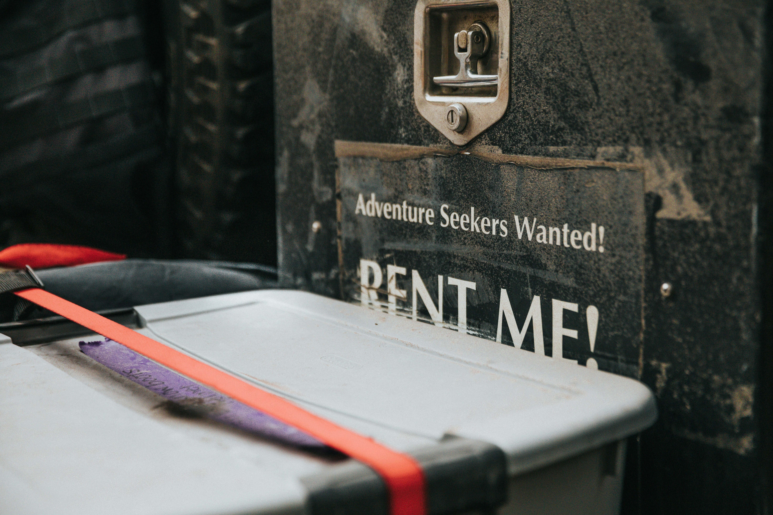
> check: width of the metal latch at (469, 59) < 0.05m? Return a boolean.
false
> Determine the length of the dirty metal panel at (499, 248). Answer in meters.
0.32m
